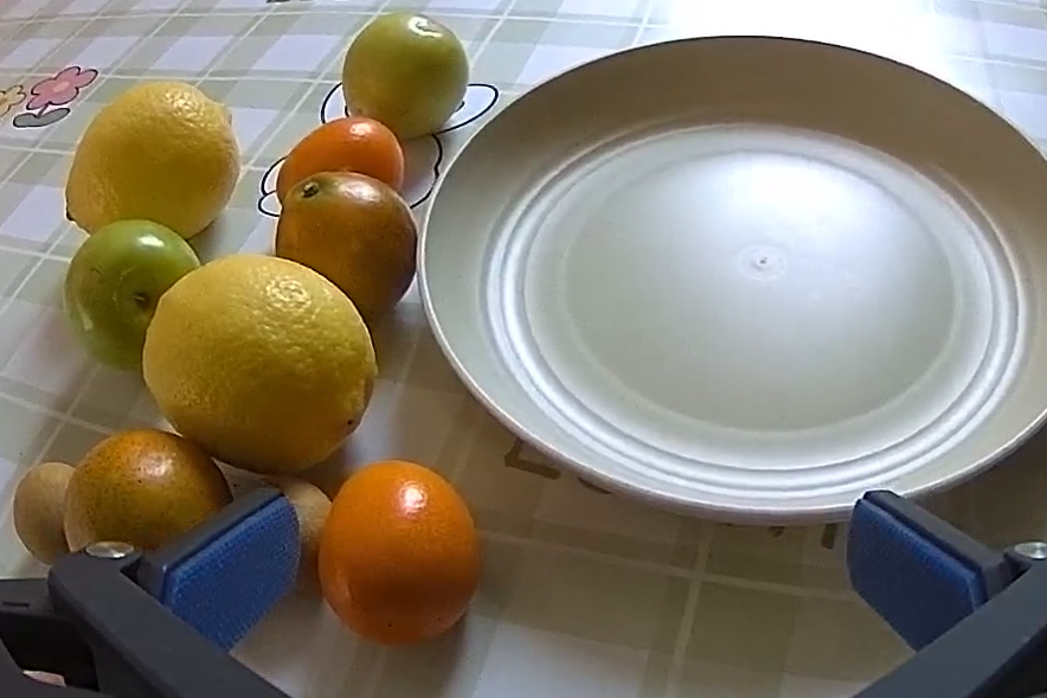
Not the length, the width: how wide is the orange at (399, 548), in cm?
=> Probably around 3.6 cm.
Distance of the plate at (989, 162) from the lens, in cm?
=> 26.3 cm.
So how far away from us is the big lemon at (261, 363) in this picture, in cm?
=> Roughly 19.4 cm from the viewpoint.
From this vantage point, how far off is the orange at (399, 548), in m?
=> Approximately 0.172 m.
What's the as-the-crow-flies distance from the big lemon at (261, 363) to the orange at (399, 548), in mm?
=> About 55 mm apart.
